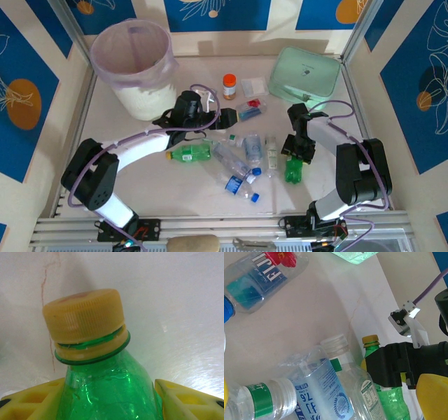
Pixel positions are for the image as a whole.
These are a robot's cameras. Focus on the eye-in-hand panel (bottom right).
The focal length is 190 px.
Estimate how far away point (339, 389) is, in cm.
23.2
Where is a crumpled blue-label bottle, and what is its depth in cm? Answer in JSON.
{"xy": [320, 391], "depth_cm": 21.2}
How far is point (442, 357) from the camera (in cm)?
24.9
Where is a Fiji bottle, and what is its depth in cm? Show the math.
Pixel: (262, 275)
Opposite edges: (234, 263), (265, 301)
Apparent span = sqrt((265 - 234)**2 + (301 - 263)**2) = 49 px
Physical span ~ 5.1 cm
Depth = focal length * physical span / apparent span = 190 * 5.1 / 49 = 19.8 cm
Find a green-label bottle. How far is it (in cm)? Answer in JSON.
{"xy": [258, 404], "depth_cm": 17.1}
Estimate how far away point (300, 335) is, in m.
0.289
